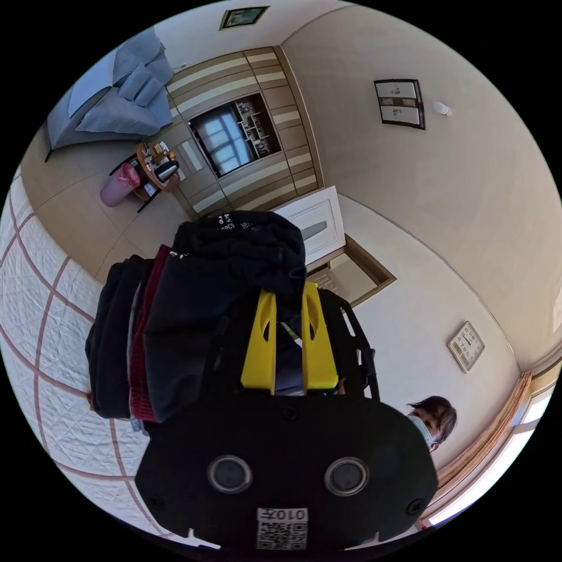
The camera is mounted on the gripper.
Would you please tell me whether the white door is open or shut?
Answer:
The white door is open.
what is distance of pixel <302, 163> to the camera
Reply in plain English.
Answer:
The camera is 2.74 meters from pixel <302, 163>.
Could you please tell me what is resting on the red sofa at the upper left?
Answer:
The sofa is actually blue-grey rather than red, and there are cushions on it.
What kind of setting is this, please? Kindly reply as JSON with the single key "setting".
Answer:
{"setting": "a room in a home"}
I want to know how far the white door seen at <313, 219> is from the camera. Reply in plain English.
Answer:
About 1.89 meters from the camera.
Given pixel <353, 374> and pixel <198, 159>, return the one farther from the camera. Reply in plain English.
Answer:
Pixel <198, 159> is deeper.
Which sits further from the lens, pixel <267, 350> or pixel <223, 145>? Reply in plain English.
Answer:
Pixel <223, 145>.
